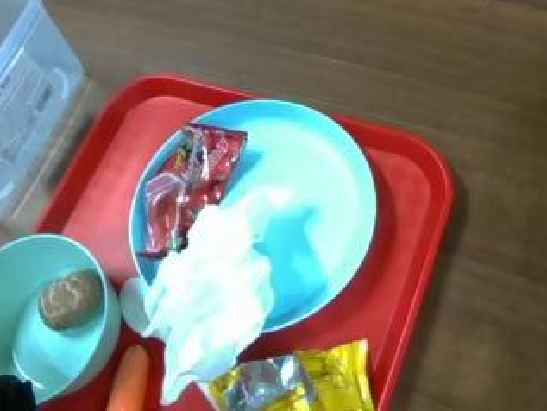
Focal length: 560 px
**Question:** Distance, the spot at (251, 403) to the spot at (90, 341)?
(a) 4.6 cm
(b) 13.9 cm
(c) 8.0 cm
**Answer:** (b)

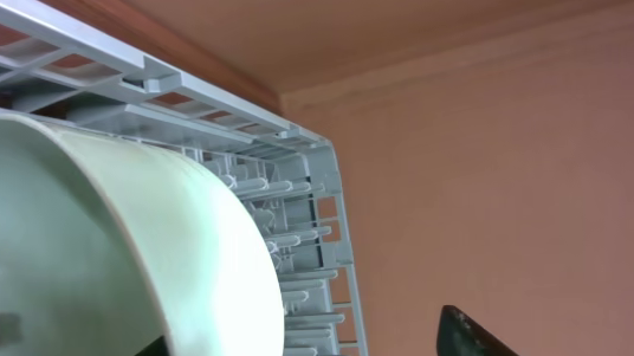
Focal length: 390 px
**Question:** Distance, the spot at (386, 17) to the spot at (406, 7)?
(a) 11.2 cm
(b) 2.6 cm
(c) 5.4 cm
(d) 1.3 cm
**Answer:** (b)

